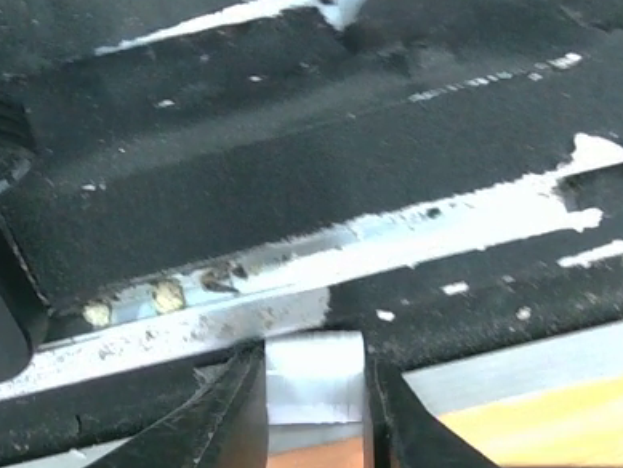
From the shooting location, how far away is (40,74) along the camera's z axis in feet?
0.37

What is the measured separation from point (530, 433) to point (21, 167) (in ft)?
0.37

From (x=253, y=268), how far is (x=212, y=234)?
0.01 metres

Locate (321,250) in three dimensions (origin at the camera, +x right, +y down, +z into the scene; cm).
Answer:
(0.2, 0.3, 12.8)

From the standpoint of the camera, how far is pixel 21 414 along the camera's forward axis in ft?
0.49

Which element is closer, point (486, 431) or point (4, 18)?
point (4, 18)

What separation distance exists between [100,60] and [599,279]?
0.321ft

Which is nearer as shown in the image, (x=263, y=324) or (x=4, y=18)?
(x=4, y=18)

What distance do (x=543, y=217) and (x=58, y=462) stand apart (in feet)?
0.38

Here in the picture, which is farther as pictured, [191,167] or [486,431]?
[486,431]

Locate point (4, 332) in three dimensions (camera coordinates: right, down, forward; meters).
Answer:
(-0.056, 0.018, 0.127)

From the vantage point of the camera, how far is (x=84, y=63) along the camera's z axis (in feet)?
0.36

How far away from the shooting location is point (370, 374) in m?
0.13

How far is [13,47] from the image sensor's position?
4.31 inches

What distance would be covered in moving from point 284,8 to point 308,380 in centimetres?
7.1

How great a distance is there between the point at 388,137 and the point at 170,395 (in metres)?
0.07

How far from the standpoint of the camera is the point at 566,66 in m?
0.11

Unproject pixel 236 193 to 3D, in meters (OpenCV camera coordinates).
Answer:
(-0.013, -0.007, 0.123)

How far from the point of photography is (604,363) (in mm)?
137

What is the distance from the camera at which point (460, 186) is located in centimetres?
12.1

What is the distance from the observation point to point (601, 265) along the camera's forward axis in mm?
129
